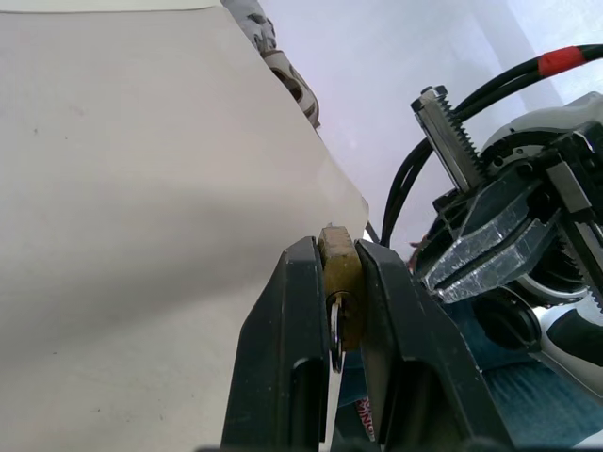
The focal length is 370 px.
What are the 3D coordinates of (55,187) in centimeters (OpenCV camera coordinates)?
(-13.7, -2.4, 20.6)

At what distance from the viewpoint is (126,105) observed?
27.7 centimetres

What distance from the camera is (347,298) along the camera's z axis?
84 millimetres

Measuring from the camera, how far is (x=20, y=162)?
195mm

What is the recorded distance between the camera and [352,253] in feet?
0.289

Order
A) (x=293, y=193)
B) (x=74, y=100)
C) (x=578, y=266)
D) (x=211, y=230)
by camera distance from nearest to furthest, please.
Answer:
(x=578, y=266) < (x=74, y=100) < (x=211, y=230) < (x=293, y=193)

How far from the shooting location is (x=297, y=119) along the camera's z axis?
0.529 metres

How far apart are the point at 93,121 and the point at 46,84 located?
3.3cm

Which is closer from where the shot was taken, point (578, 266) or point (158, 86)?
point (578, 266)

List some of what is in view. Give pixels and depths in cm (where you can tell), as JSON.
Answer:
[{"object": "key", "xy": [335, 331]}, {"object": "brass padlock", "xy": [340, 282], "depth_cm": 8.4}]

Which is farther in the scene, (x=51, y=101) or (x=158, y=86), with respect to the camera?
(x=158, y=86)

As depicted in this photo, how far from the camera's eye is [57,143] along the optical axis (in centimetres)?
21.7

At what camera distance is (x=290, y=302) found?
69 mm

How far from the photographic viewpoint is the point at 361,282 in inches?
3.35

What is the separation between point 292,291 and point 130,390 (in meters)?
0.161

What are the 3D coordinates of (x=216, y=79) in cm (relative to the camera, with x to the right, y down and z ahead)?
(-9.1, -16.2, 39.7)

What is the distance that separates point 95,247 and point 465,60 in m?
0.826

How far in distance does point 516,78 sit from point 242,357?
0.548ft
